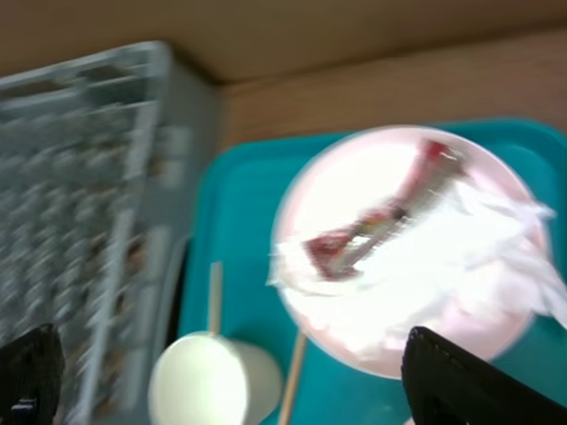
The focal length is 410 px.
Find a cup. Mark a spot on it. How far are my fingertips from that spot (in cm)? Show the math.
Where the fingertips would meet: at (230, 347), depth ≈ 9.5 cm
Cup: at (216, 377), depth ≈ 27.0 cm
Ahead = object depth - fingertip depth = 27.0 - 9.5 = 17.5 cm
Right of the fingertips ≈ -1.0 cm
Down from the fingertips ≈ 8.4 cm
Distance = √(ahead² + right² + down²) = √(17.5² + (-1.0)² + 8.4²) = 19.4 cm
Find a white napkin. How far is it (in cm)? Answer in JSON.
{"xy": [463, 259], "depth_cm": 28.4}
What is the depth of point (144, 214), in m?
0.350
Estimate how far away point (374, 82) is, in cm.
37.0
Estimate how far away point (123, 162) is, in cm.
46.7
